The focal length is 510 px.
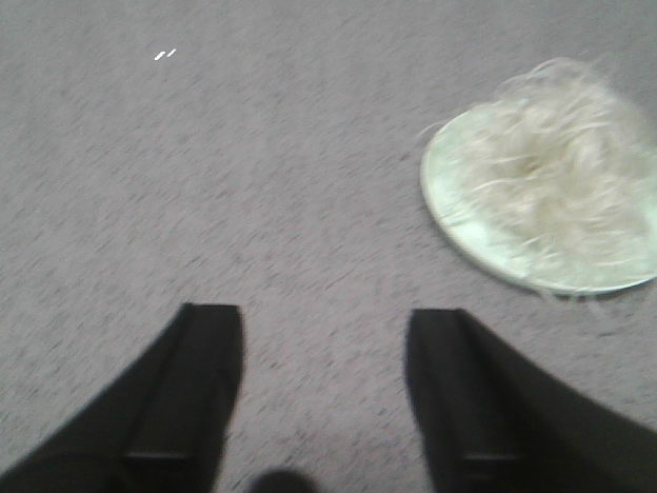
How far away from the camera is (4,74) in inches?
19.37

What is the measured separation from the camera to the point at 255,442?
28.3 centimetres

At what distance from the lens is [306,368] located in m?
0.308

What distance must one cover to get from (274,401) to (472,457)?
0.761 ft

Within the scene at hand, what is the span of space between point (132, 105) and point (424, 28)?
0.307m

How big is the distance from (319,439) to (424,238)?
155 mm

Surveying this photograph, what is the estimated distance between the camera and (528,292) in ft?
1.107

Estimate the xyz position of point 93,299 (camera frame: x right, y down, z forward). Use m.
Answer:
(-0.152, 0.034, 0.337)

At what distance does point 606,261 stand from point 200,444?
11.85 inches

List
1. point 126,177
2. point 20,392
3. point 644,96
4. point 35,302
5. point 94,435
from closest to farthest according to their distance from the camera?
1. point 94,435
2. point 20,392
3. point 35,302
4. point 126,177
5. point 644,96

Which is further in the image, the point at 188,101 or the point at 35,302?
the point at 188,101

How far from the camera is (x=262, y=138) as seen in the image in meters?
0.434

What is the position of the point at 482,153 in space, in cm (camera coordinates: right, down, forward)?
(10.9, -6.6, 36.3)

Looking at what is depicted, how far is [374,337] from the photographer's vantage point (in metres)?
0.319

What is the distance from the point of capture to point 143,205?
0.387 metres

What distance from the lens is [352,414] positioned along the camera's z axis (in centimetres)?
29.1

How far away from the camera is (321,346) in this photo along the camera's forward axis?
12.45 inches

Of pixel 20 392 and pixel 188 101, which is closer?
pixel 20 392

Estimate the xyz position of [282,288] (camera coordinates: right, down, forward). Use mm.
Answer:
(-30, 27, 341)

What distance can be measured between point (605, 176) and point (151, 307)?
0.287m

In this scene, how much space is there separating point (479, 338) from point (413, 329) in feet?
0.046

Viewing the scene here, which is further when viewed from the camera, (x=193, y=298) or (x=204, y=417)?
(x=193, y=298)

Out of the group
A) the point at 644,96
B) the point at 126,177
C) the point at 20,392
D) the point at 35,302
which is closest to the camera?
the point at 20,392
